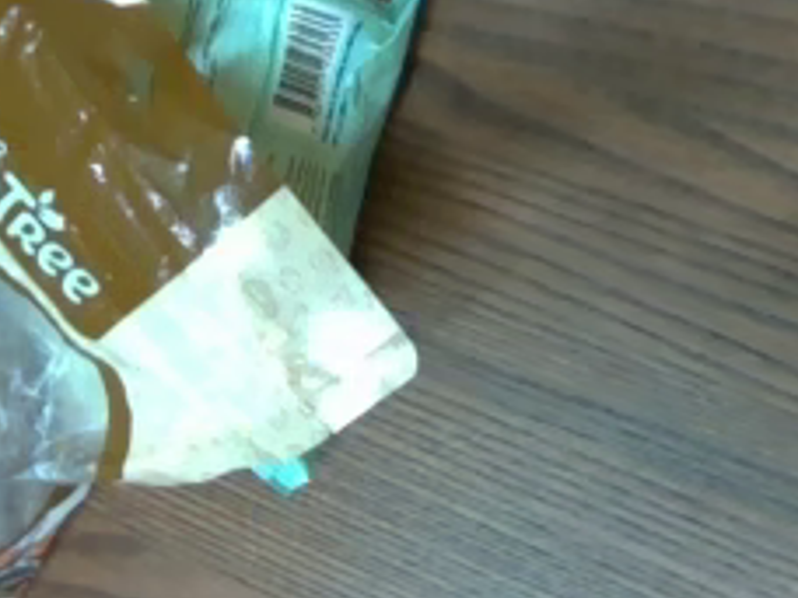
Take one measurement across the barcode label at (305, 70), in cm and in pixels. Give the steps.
True size ~ 2.6 cm
Endpoints: (294, 116), (322, 4)
Size in the image = sqrt((322 - 294)**2 + (116 - 4)**2) = 115 px
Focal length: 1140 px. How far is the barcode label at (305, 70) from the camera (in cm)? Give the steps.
Depth = focal length * true size / size in the image = 1140 * 2.6 / 115 = 25.8 cm
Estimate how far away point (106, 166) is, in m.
0.22
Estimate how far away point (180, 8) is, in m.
0.26
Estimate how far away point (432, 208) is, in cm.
27.2
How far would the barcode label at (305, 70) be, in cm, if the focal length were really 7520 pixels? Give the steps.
Depth = focal length * true size / size in the image = 7520 * 2.6 / 115 = 170.0 cm
